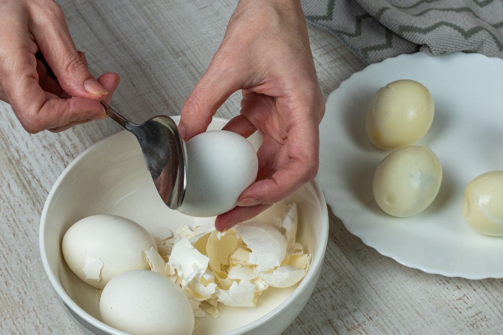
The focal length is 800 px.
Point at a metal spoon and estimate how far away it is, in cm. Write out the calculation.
Location: (160, 153)
Edges: (102, 101), (183, 198)
Size in the image = √((183 − 102)² + (198 − 101)²) = 126 px
Real size ≈ 7.5 cm
Depth = focal length × real size ÷ size in the image = 800 × 7.5 ÷ 126 = 47.6 cm
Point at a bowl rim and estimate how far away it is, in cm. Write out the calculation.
Location: (115, 331)
Edges: (38, 240), (322, 262)
Size in the image = √((322 − 38)² + (262 − 240)²) = 285 px
Real size ≈ 16.7 cm
Depth = focal length × real size ÷ size in the image = 800 × 16.7 ÷ 285 = 46.9 cm
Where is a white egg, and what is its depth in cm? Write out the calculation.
Location: (105, 248)
Edges: (63, 254), (155, 242)
Size in the image = √((155 − 63)² + (254 − 242)²) = 93 px
Real size ≈ 5.7 cm
Depth = focal length × real size ÷ size in the image = 800 × 5.7 ÷ 93 = 49.0 cm
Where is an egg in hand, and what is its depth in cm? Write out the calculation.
Location: (217, 172)
Edges: (196, 216), (235, 133)
Size in the image = √((235 − 196)² + (216 − 133)²) = 92 px
Real size ≈ 5.5 cm
Depth = focal length × real size ÷ size in the image = 800 × 5.5 ÷ 92 = 47.8 cm
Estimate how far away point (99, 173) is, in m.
0.553
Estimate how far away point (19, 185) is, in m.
0.615
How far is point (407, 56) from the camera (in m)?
0.685
